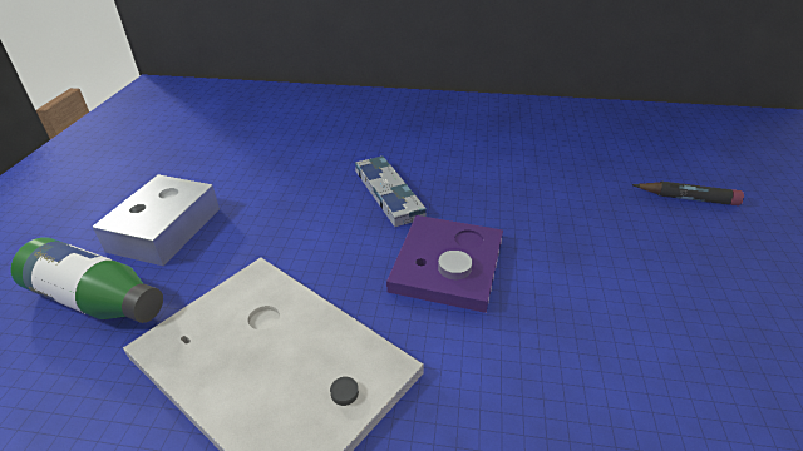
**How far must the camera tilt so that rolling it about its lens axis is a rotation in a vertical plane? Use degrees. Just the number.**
39

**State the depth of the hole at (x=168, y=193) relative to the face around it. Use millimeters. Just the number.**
4

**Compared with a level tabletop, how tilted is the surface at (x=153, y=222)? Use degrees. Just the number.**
0

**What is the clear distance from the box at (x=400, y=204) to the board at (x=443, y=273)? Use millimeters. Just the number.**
6

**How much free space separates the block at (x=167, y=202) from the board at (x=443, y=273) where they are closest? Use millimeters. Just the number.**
219

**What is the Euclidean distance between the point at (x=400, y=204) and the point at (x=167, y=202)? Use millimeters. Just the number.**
241

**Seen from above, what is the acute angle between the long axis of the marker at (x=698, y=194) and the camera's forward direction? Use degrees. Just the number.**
76

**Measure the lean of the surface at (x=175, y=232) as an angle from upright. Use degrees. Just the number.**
0

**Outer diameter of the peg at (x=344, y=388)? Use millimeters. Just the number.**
20

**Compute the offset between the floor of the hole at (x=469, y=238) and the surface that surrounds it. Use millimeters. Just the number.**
3

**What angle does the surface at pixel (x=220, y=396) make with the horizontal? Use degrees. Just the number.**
0

